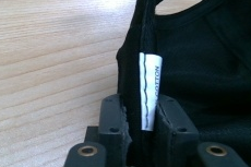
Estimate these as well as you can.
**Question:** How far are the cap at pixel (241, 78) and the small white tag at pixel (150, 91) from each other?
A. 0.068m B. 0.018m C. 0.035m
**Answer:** A. 0.068m

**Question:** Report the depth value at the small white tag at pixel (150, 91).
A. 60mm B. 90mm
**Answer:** B. 90mm

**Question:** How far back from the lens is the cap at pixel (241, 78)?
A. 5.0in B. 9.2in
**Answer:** A. 5.0in

